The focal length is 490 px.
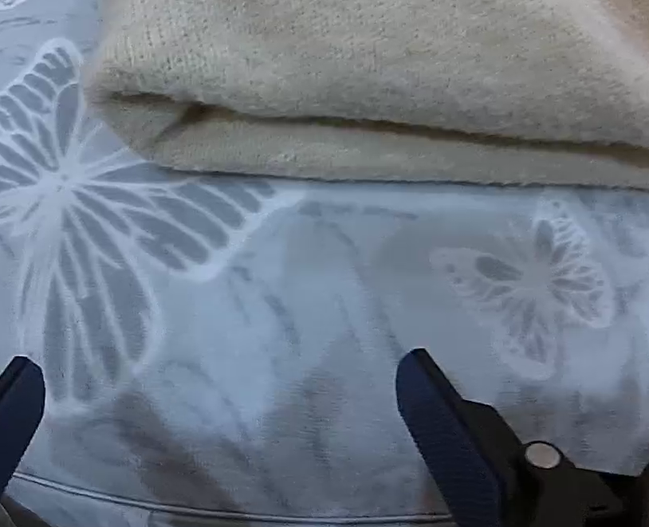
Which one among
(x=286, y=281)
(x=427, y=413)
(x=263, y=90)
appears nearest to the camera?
(x=427, y=413)

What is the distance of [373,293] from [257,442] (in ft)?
0.191

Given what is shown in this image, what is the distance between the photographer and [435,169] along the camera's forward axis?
0.551 feet

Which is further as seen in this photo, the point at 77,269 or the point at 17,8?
the point at 17,8

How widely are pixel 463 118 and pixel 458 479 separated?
0.102 meters

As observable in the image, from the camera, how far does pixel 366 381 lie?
147 millimetres

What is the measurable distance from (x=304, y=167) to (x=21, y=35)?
6.78 inches

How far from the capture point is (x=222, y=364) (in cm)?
14.3

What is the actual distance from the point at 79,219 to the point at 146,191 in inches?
1.03

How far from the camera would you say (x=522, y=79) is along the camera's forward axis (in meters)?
0.131

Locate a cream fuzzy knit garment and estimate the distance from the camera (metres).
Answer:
(394,21), 0.126 metres

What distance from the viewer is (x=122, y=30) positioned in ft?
0.384

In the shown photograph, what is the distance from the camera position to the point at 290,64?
0.130m

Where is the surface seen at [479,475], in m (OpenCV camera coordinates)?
(0.029, 0.037, 0.078)

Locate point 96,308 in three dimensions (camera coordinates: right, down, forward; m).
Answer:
(-0.072, 0.016, 0.144)

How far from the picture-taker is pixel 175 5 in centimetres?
11.9

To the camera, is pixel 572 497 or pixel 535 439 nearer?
pixel 572 497

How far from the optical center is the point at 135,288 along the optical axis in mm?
148
